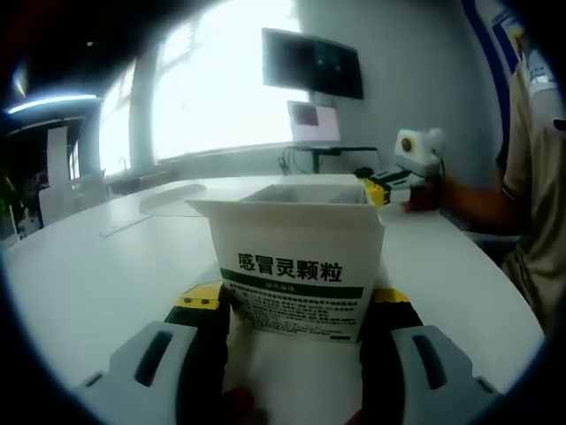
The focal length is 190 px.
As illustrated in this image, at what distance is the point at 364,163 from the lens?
1559mm

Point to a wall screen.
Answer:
(312, 64)

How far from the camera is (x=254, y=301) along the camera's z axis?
98 mm

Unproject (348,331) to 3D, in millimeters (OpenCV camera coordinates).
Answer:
(36, 67, 90)

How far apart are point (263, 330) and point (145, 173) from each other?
8.000 feet

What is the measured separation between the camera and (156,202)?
0.518 m

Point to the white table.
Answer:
[80, 274]

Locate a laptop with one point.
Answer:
(316, 126)

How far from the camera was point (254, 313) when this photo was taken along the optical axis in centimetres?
10.4

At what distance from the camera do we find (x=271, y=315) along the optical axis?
0.328 ft

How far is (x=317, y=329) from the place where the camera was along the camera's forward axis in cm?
9.6

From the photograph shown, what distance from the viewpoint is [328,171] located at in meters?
1.696

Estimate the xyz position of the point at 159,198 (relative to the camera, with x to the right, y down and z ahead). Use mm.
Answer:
(-438, -60, 530)

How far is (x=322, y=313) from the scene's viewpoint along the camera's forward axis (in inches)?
3.50

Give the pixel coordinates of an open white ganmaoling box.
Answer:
(294, 264)
